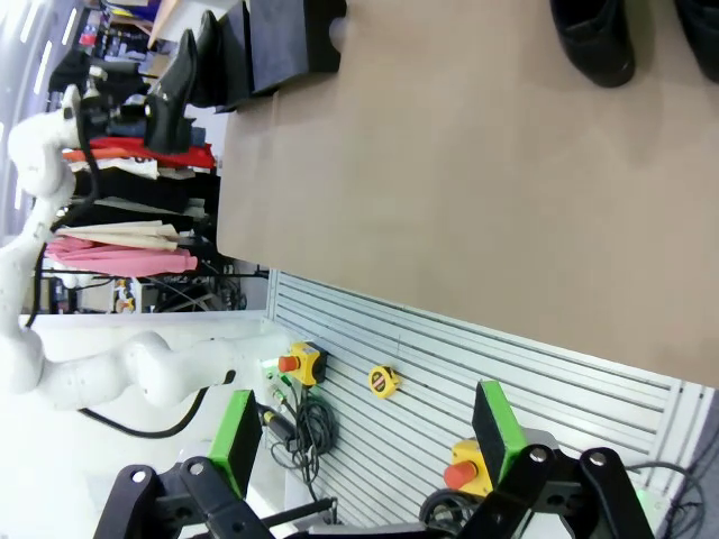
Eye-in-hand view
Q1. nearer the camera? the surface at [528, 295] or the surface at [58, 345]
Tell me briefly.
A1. the surface at [528, 295]

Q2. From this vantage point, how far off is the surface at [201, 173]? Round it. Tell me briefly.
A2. The surface at [201, 173] sits about 188 centimeters away.

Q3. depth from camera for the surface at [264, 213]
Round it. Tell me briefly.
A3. 86 centimeters from the camera.

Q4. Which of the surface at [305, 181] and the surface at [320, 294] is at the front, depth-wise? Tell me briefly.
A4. Closer: the surface at [305, 181]

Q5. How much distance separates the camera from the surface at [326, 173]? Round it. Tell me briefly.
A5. Estimated at 69 centimeters.

